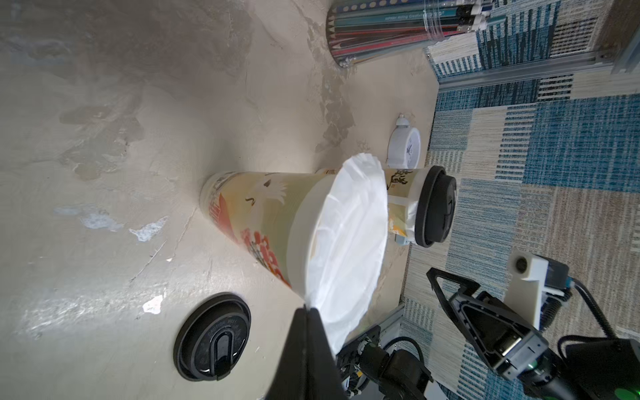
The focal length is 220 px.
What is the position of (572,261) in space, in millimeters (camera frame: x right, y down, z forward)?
(646, 156, 549)

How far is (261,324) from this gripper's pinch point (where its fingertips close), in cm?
25.7

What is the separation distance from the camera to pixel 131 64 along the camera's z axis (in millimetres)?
180

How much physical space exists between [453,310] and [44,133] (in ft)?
1.455

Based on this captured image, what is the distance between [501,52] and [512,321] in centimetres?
67.6

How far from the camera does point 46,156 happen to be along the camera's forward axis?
155 millimetres

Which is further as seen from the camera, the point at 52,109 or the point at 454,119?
the point at 454,119

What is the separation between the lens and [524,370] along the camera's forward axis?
268 millimetres

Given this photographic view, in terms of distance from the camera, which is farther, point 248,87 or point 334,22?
point 334,22

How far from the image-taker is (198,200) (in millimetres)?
231

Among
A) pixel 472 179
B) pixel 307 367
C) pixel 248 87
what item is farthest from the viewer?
pixel 472 179

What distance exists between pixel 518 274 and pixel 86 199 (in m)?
0.471

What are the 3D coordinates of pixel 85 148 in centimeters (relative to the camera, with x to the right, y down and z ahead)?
(-16.8, -3.2, 16.7)

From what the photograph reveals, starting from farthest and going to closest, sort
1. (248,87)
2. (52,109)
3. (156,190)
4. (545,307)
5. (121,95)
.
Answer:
1. (545,307)
2. (248,87)
3. (156,190)
4. (121,95)
5. (52,109)

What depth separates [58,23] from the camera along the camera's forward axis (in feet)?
0.493

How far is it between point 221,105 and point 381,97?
13.81 inches

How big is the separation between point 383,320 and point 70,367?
652mm

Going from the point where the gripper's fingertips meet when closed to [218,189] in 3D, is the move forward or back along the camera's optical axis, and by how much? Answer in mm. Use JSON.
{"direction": "forward", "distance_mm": 109}

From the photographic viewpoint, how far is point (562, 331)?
542 mm

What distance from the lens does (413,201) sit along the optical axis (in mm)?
231

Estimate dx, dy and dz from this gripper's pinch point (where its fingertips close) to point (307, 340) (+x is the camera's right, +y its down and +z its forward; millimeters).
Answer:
(-1, -5, -22)

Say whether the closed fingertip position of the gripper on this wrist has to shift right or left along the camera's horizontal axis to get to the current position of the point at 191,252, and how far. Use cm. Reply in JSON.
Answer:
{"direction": "left", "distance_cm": 12.2}

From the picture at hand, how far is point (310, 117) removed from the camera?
32.7 centimetres

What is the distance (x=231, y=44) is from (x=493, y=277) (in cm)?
82.8

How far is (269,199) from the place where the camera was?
5.65 inches

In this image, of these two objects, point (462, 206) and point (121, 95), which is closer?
point (121, 95)

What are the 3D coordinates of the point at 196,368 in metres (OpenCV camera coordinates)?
(-0.117, 0.170, 0.232)
